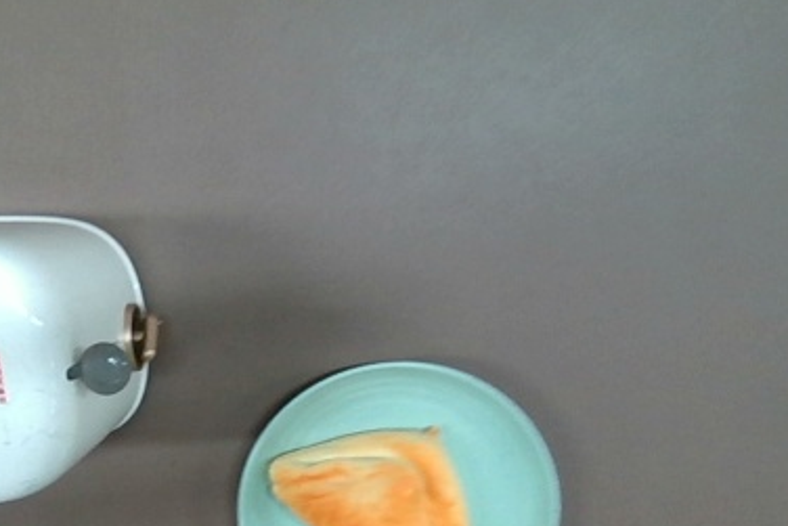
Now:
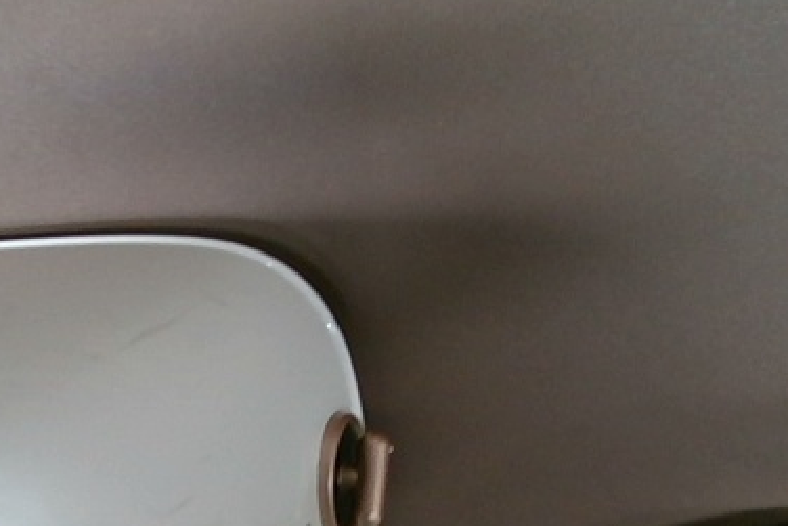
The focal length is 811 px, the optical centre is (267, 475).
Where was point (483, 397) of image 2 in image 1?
[206, 313]
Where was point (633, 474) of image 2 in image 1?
[283, 352]
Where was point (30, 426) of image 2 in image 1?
[4, 242]
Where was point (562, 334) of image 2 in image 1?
[242, 277]
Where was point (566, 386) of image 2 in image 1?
[246, 305]
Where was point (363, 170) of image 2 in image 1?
[144, 193]
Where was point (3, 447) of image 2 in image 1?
out of view
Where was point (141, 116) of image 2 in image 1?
[28, 161]
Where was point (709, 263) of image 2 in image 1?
[302, 240]
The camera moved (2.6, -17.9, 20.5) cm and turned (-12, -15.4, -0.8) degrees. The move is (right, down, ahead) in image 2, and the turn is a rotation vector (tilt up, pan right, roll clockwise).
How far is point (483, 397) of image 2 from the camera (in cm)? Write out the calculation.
Match in image 1: (206, 313)
Lens distortion: small
Without the rotation = (206, 313) rotated by (12, 15.4, 0.8) degrees = (434, 121)
Parallax in y = 121 − 397 = -276 px
Pixels from centre = 121 − 475 = -354 px
Depth = (focal length × move down − pixels from centre × move ahead) / parallax = (811 × (-17.9) − (-354) × 20.5) / (-276) = (-14516.9 − (-7257)) / (-276) = -7259.9 / (-276) = 26.3 cm
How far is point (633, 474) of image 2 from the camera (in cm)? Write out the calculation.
Match in image 1: (283, 352)
Lens distortion: small
Without the rotation = (283, 352) rotated by (12, 15.4, 0.8) degrees = (519, 161)
Parallax in y = 161 − 474 = -313 px
Pixels from centre = 161 − 475 = -314 px
Depth = (focal length × move down − pixels from centre × move ahead) / parallax = (811 × (-17.9) − (-314) × 20.5) / (-313) = (-14516.9 − (-6437)) / (-313) = -8079.9 / (-313) = 25.8 cm
